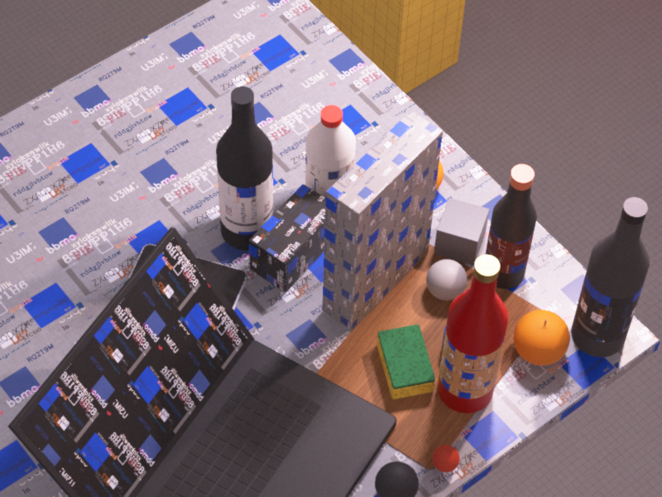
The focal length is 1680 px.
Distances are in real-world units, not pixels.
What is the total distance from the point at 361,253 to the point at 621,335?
383 mm

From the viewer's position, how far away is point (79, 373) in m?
2.081

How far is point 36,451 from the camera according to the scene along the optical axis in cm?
204.1

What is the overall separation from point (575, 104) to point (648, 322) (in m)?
0.562

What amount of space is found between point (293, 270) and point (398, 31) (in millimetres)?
1252

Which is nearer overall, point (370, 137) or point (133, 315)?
point (133, 315)

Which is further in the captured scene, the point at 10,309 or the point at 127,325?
the point at 10,309

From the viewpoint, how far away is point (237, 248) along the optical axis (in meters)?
2.390

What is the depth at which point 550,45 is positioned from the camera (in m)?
3.740

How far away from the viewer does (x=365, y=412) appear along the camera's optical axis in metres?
2.230

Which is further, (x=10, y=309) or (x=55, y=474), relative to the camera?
(x=10, y=309)

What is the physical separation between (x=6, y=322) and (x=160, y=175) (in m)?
0.323

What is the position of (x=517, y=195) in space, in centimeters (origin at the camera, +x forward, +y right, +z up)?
(220.1, 24.5, 6.9)

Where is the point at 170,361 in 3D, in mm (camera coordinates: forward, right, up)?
(2186, -208, -147)

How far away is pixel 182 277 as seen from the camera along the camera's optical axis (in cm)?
219.3

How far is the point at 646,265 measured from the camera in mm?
2155

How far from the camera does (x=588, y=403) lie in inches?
127.28
